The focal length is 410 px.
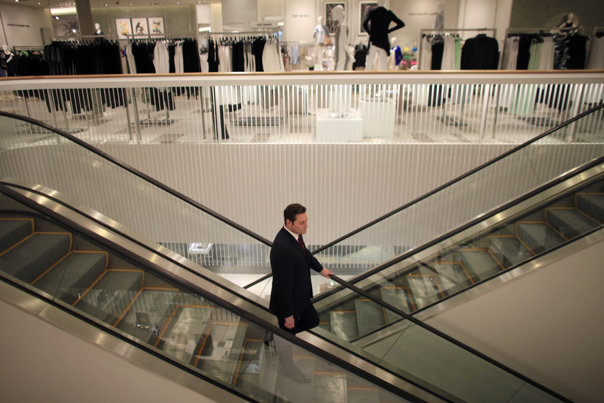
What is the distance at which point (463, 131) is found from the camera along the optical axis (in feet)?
17.2

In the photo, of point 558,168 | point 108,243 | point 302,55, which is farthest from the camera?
point 302,55

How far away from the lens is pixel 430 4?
415 inches

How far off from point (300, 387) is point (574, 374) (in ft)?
9.79

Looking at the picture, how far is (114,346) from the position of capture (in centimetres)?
234

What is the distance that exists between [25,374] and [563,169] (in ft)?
17.7

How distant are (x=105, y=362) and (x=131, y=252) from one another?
0.71 metres

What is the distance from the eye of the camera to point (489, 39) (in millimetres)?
6516

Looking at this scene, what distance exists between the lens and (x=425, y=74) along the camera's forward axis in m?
5.00

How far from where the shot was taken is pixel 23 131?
435 centimetres

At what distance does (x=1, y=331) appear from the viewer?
233 centimetres

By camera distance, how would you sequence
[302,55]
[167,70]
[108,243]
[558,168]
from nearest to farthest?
1. [108,243]
2. [558,168]
3. [167,70]
4. [302,55]

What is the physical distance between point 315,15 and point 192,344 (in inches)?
395

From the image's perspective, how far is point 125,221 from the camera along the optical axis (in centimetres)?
491

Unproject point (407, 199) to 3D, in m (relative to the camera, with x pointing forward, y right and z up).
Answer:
(5.37, 1.37, 0.02)

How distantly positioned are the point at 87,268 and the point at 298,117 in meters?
3.49

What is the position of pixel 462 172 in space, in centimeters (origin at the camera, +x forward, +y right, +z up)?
(522, 202, 36)

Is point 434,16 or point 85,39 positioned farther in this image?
point 434,16

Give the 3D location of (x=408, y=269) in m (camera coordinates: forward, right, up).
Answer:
(3.65, 0.94, -0.59)

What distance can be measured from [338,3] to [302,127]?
6.74 metres

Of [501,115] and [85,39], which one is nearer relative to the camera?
[501,115]

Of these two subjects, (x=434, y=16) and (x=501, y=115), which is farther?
(x=434, y=16)

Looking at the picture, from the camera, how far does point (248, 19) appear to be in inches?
321
